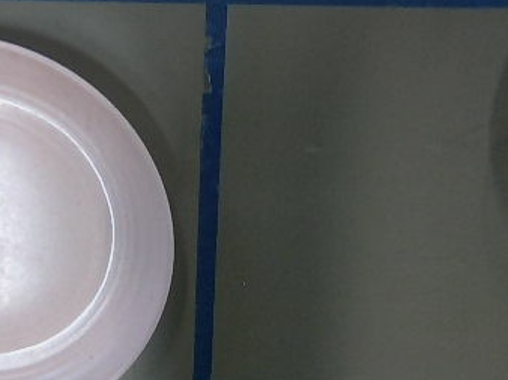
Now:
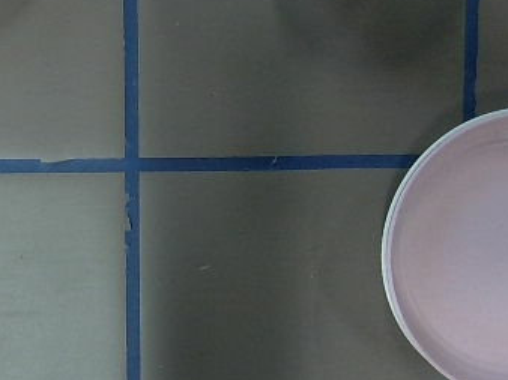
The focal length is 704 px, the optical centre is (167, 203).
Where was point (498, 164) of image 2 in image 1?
out of view
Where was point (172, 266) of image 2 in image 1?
[267, 147]
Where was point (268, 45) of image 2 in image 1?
out of view
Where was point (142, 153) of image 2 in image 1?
out of view
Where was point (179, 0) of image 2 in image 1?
out of view
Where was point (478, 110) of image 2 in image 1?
out of view
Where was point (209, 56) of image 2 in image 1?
out of view
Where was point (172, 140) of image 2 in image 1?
out of view
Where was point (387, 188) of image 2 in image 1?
out of view
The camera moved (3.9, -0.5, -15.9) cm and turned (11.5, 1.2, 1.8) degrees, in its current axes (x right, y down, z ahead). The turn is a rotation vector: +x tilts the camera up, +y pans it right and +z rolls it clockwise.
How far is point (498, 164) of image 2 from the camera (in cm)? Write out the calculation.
Same point in image 1: out of view, so can't triangulate
Depth by eye ≈ 49.3 cm
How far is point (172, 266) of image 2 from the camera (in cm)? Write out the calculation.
Same point in image 1: (267, 147)
Lens distortion: small
With the camera's turn undone = (267, 147) rotated by (-11.5, -1.2, -1.8) degrees = (253, 286)
Disparity in x = 253 - 172 = 81 px
Pixels from centre = 253 - 167 = 86 px
Depth = (focal length · move right - pixels from centre · move ahead) / disparity = (704 · 3.9 - 86 · (-15.9)) / 81 = (2745.6 - (-1367.4)) / 81 = 4113 / 81 = 50.8 cm
